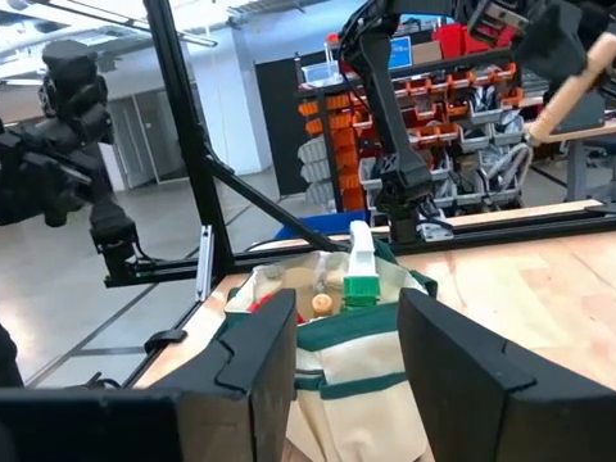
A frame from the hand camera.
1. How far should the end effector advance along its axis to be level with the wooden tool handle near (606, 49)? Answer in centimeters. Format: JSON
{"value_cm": 28.7}
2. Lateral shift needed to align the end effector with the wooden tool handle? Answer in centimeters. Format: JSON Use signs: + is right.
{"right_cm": 24.7}
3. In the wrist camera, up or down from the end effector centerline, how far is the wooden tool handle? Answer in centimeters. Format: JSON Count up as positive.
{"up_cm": 8.1}
